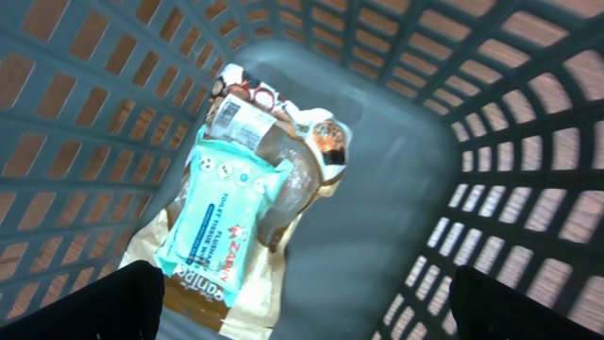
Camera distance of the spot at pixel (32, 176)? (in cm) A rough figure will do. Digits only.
17

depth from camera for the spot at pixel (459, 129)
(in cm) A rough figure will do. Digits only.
25

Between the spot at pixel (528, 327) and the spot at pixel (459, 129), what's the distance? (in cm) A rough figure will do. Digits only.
21

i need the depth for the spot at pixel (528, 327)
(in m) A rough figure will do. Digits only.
0.06

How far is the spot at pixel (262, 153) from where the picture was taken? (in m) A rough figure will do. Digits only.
0.24

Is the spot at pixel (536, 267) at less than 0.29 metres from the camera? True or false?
true

